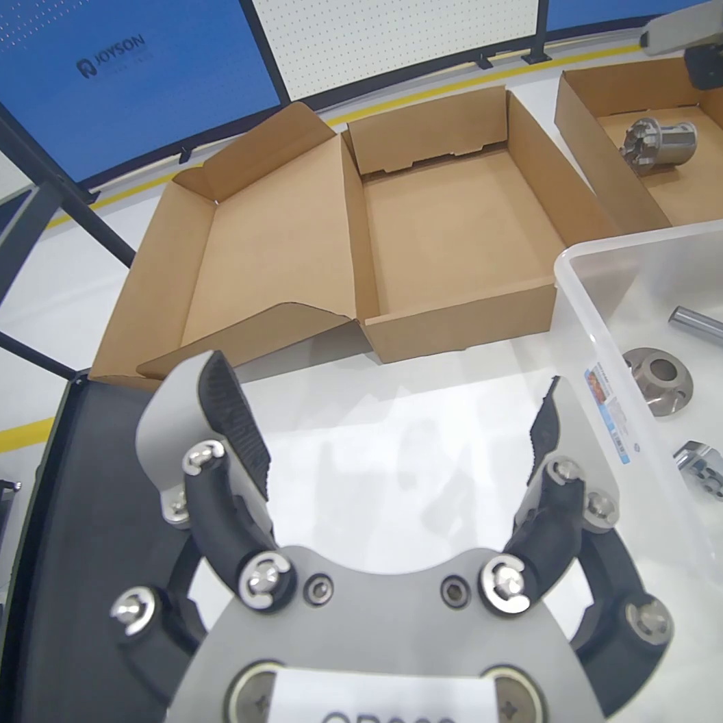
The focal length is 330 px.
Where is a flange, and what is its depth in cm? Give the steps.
Position in the image: (658, 378)
Endpoints: (647, 347), (679, 411)
Size in pixels = sqrt((679 - 647)^2 + (411 - 347)^2) = 72 px
Actual size: about 5.1 cm
Depth = focal length * actual size / size in pixels = 330 * 5.1 / 72 = 23.4 cm
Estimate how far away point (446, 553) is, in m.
0.218
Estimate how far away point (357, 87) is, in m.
1.264
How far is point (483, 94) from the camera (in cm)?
36.5
